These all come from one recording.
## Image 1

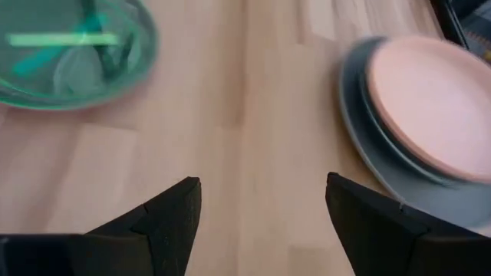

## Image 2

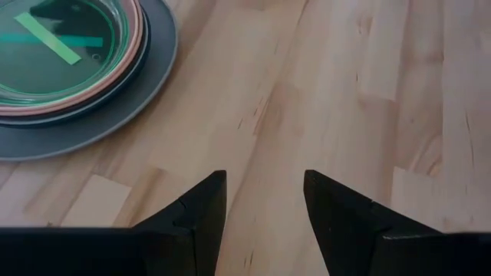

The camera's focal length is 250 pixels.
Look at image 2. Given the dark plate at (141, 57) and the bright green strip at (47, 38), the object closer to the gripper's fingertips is the dark plate.
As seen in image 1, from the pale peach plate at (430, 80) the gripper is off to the left.
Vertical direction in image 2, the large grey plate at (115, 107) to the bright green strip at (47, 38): up.
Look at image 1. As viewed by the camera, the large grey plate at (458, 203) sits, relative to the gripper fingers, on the right.
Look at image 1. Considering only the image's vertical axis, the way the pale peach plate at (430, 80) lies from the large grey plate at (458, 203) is up.
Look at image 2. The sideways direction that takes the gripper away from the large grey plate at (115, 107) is right.
